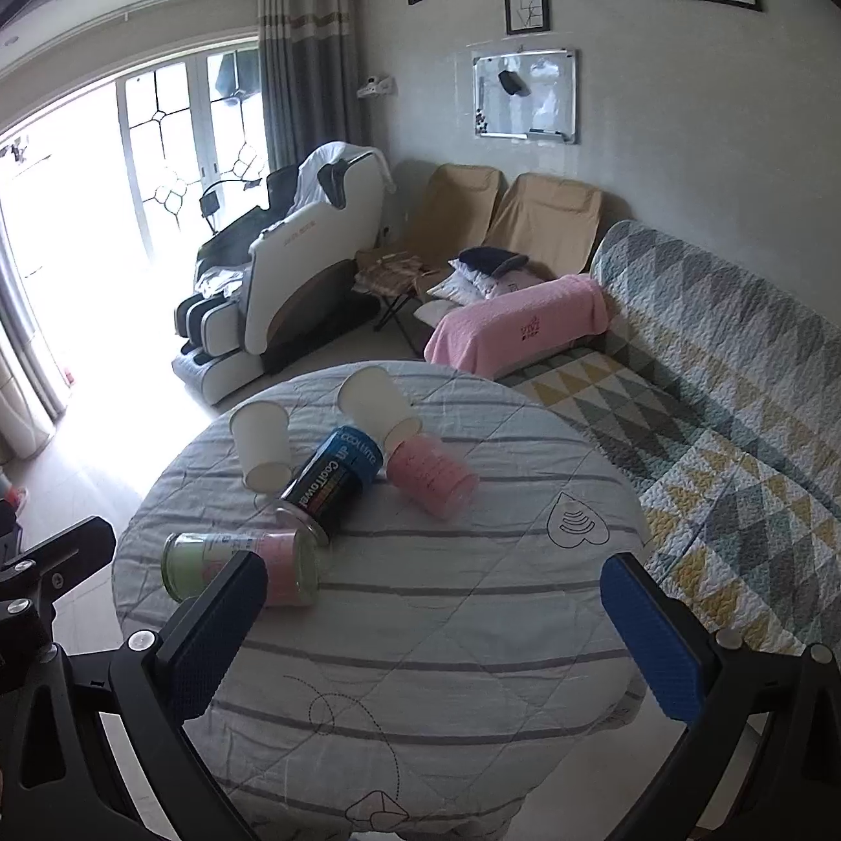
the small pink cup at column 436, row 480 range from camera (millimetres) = 358
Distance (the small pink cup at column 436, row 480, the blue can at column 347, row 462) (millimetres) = 87
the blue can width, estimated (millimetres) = 58
